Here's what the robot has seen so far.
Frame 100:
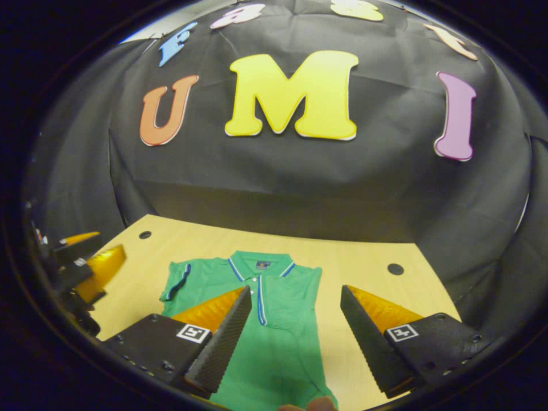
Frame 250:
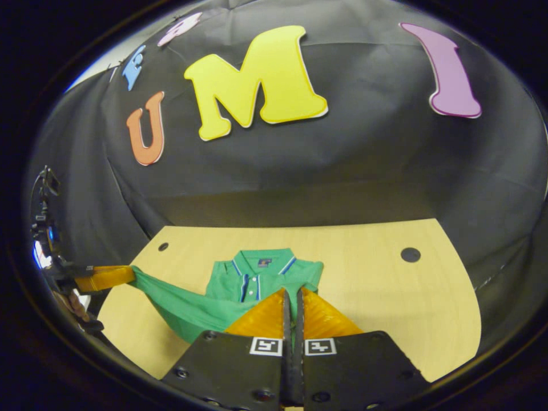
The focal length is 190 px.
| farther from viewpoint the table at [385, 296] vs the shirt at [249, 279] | The shirt. |
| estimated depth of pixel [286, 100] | 329 millimeters. |
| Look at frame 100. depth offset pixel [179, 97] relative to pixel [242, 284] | 67 millimeters. |
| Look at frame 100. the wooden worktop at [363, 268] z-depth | 427 millimeters. |
